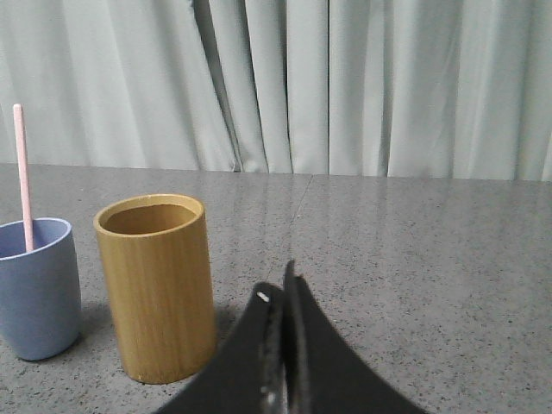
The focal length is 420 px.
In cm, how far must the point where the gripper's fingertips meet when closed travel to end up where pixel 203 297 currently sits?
23.1

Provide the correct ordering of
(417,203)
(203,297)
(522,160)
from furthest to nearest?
1. (522,160)
2. (417,203)
3. (203,297)

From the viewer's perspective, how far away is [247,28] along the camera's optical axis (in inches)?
29.92

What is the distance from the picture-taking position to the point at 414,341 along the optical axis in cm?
37.1

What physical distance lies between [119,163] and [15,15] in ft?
1.101

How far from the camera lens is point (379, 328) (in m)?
0.389

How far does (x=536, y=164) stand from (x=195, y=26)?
2.095 feet

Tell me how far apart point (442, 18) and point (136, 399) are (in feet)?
2.249

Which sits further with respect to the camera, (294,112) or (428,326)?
(294,112)

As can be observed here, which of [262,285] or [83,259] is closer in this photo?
[262,285]

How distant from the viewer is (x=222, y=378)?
71 millimetres

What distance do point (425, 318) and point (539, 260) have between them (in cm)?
18.9

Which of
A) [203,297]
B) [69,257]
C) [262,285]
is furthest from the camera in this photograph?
[69,257]

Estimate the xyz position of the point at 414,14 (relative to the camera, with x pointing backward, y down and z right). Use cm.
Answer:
(-67.9, -29.0, 22.4)

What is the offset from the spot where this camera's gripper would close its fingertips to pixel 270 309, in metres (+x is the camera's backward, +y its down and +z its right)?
(0.021, -0.007, -0.004)

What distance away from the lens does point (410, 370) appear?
340 millimetres

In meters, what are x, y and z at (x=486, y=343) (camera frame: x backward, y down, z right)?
(-0.365, 0.125, 0.182)

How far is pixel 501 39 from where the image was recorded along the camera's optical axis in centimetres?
66.8

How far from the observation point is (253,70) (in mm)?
783

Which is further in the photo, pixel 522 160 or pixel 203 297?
pixel 522 160

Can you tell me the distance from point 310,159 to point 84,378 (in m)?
0.564

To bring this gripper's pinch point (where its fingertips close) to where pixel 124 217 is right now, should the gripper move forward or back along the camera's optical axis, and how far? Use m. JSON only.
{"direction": "forward", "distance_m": 0.235}

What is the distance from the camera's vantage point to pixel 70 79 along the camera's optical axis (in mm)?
871

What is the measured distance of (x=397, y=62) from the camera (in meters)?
0.718

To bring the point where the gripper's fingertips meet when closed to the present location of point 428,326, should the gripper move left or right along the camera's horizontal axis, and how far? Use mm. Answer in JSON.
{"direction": "right", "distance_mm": 138}

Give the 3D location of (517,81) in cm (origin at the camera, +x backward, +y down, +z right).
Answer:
(-68.8, -18.5, 39.2)

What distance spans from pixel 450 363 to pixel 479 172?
0.499 metres
